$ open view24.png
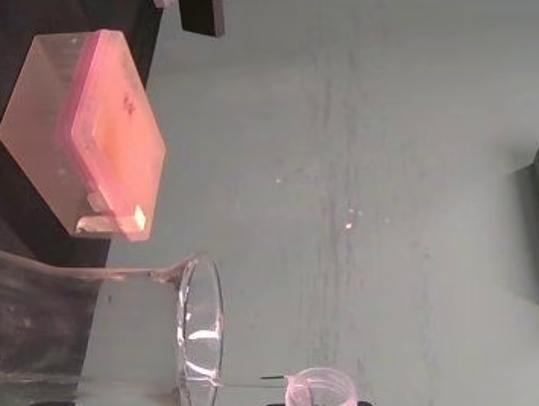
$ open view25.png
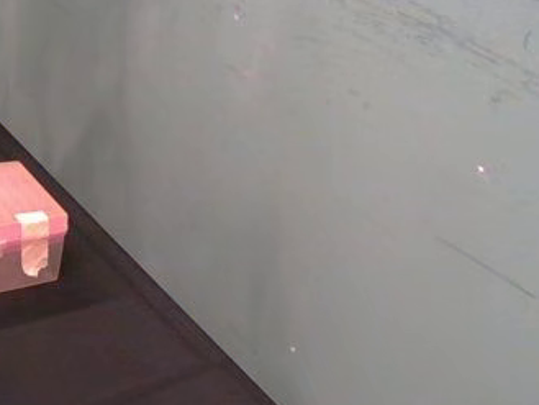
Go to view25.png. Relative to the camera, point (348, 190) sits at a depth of 0.785 meters.
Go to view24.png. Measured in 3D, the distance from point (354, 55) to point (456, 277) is 0.439 meters.
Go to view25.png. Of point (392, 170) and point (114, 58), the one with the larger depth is point (114, 58).
